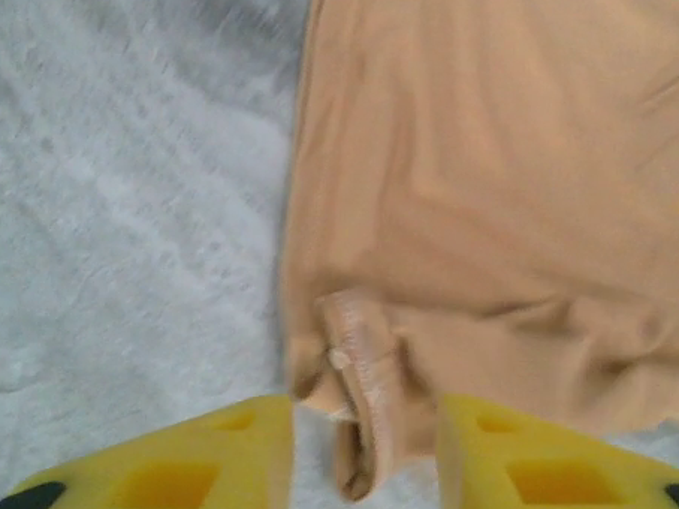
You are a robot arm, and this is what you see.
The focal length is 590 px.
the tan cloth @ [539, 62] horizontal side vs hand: Right.
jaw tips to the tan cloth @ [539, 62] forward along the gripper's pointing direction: 24 centimeters.
